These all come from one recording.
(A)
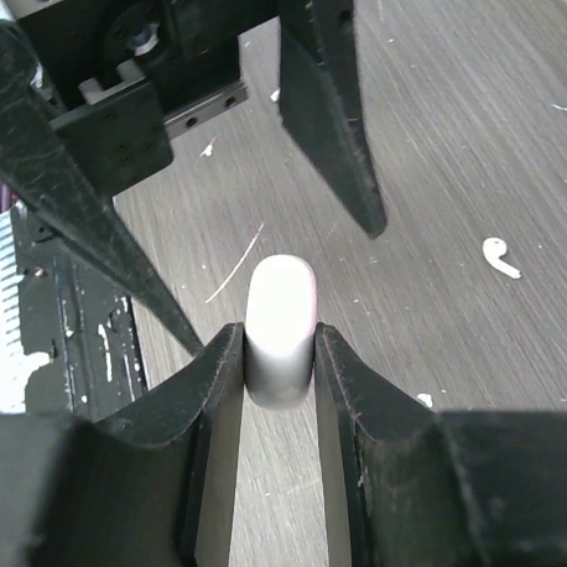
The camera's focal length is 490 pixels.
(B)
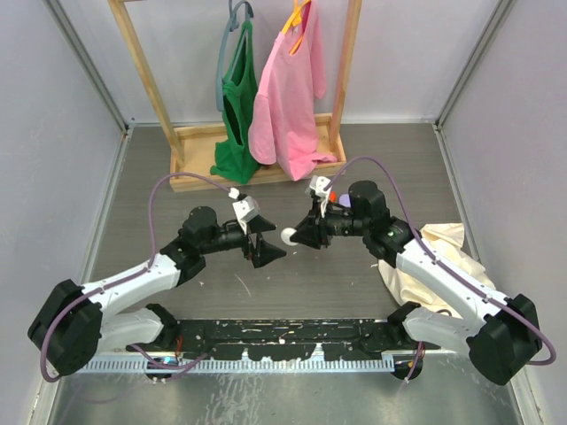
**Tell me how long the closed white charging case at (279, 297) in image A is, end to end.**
4.5 cm end to end.

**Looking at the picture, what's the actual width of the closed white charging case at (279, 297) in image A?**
My estimate is 1.9 cm.

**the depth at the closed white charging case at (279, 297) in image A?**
Looks like 13.7 cm.

